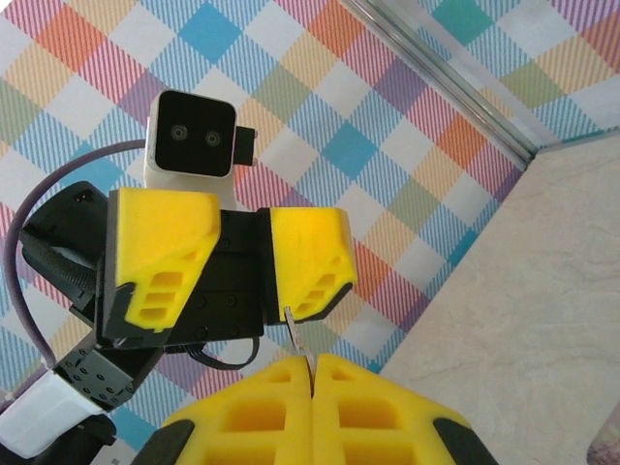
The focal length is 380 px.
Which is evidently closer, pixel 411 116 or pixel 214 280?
pixel 214 280

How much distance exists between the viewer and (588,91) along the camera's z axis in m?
0.607

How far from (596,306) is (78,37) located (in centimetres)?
90.0

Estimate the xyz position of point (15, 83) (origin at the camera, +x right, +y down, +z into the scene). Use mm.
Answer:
(-516, -267, 670)

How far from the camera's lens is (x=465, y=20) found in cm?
65.2

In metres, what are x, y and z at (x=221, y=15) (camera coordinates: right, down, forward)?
(-0.161, -0.418, 0.724)

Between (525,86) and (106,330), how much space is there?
0.780 meters

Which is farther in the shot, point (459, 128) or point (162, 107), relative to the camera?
point (459, 128)

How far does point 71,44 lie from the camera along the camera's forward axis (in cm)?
68.4

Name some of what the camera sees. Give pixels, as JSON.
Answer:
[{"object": "key", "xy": [296, 335]}]

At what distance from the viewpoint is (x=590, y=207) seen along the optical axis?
1.753 feet

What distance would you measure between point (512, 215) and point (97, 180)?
2.495ft

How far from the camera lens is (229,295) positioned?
19.3 centimetres

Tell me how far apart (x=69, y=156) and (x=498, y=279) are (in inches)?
30.31

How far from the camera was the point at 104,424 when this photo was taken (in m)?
0.433

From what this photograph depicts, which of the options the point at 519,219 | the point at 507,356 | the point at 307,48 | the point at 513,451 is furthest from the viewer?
the point at 307,48

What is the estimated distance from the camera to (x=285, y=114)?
74.6 centimetres

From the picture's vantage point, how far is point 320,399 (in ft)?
0.230
